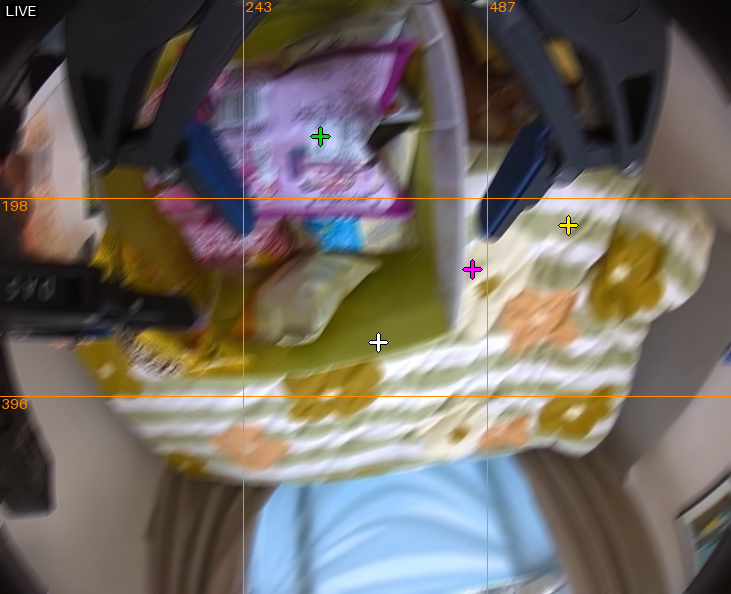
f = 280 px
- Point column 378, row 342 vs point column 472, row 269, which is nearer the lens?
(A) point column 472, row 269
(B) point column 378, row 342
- (B)
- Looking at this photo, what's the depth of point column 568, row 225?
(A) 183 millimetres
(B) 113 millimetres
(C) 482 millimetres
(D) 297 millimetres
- (C)
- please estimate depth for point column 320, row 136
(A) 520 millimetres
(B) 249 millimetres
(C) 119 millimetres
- (C)
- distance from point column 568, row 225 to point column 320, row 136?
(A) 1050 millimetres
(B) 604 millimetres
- (B)
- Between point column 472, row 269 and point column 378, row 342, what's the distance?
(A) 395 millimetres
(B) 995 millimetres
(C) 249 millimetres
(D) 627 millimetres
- (A)
